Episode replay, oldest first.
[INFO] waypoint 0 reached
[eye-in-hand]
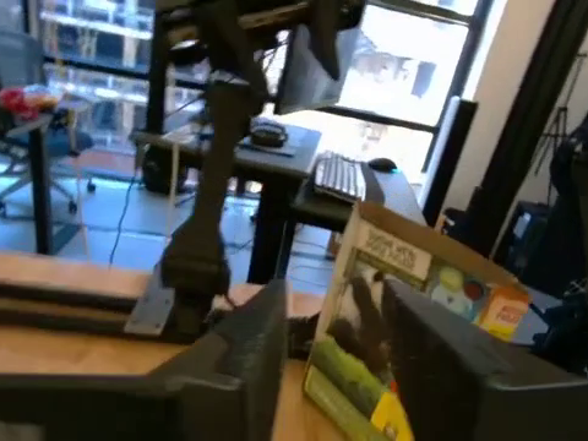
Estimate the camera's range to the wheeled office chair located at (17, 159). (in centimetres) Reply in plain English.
The depth is 261.3cm.
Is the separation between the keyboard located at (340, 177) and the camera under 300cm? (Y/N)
Y
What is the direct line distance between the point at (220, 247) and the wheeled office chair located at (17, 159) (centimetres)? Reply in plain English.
roughly 275.6cm
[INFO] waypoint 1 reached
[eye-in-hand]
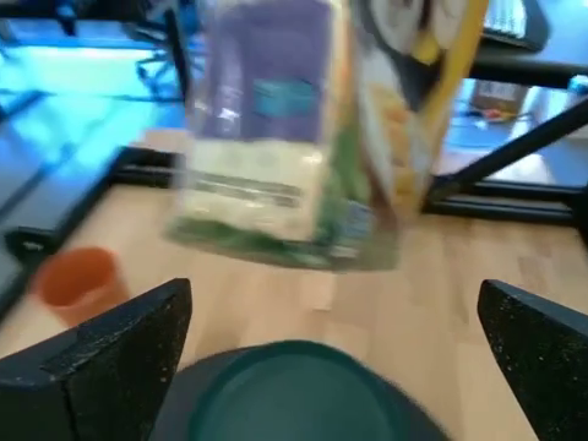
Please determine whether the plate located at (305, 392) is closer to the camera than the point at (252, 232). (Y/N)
N
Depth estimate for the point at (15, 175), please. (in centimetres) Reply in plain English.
Its depth is about 222.6cm.
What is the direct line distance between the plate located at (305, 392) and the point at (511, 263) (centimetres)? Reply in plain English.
32.0cm or so.
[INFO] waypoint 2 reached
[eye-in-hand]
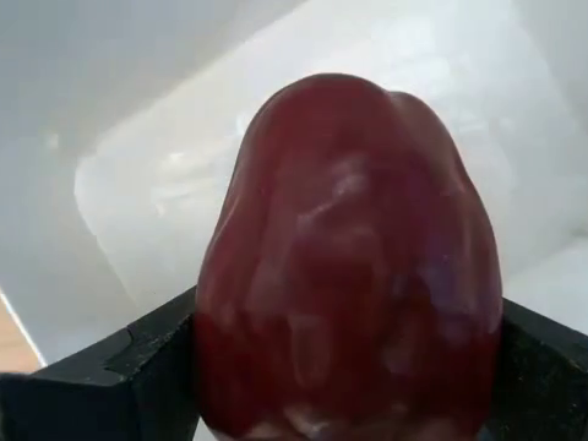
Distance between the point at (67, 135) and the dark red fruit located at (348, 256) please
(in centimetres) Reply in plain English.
About 14.5cm.
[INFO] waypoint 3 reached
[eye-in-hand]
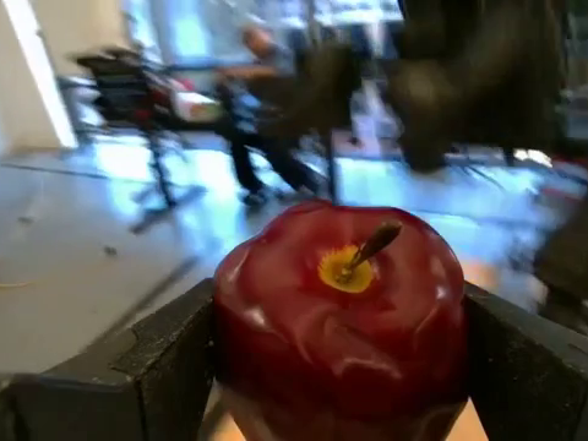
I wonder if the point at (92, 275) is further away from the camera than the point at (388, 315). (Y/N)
Y
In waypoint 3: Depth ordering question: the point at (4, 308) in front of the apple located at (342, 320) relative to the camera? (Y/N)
N
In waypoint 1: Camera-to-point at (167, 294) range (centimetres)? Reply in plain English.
That's 9.3cm.
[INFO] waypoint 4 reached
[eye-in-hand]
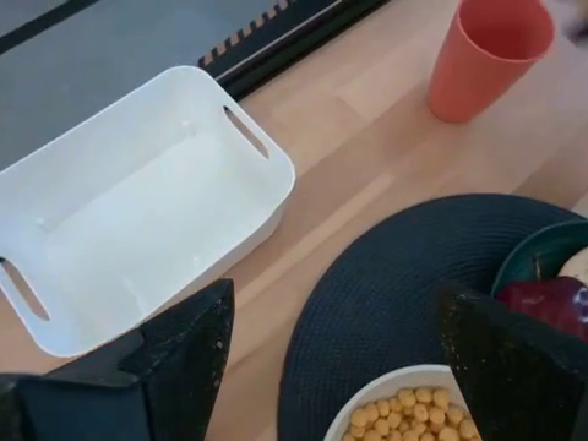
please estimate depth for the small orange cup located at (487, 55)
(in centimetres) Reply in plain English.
Depth: 29.9cm.
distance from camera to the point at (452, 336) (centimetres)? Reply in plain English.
Maybe 9.5cm.
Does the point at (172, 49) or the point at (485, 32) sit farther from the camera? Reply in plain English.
Farther: the point at (172, 49)
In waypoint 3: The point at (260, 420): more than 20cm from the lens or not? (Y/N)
N
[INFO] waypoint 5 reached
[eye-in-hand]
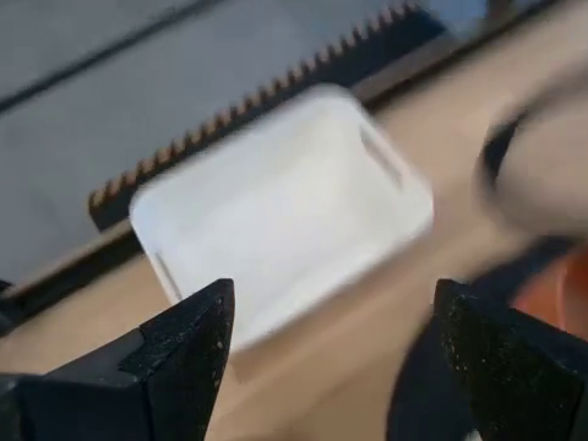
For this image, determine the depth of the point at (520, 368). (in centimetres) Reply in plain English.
Estimated at 7.1cm.
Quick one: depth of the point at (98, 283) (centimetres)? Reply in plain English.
About 35.8cm.
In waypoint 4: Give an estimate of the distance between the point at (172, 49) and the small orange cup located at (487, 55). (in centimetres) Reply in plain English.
They're about 136.3cm apart.
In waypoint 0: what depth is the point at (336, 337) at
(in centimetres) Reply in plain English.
About 46.6cm from the camera.
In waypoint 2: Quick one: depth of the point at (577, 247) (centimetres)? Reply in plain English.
The point at (577, 247) sits about 14.8cm away.
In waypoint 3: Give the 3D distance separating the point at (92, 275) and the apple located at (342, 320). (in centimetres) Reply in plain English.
Just about 269.9cm.
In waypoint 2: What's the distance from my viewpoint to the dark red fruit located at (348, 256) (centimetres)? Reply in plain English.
It's about 6.7cm away.
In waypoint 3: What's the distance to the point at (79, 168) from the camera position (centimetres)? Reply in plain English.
Roughly 418.9cm from the viewpoint.
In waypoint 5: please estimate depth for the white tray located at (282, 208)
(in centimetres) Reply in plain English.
About 37.8cm from the camera.
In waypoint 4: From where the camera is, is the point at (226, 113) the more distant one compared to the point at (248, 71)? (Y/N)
N
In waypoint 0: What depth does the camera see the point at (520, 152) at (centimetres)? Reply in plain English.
The point at (520, 152) sits about 45.9cm away.
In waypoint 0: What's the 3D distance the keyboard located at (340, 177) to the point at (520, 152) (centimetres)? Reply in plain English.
Estimated: 64.4cm.
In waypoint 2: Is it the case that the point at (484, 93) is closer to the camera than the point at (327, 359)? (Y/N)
N
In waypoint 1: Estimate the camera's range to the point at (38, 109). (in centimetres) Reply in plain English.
Somewhere near 279.1cm.
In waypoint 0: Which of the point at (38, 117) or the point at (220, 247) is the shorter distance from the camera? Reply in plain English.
I'd say the point at (220, 247).
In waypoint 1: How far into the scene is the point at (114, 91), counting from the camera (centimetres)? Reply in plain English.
293.5cm, roughly.
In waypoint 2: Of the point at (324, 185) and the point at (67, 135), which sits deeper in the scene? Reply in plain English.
The point at (67, 135) is the farther one.
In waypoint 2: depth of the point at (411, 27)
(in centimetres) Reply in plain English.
14.9cm.
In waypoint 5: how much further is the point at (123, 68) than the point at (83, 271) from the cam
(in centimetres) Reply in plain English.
About 116.5cm further away.
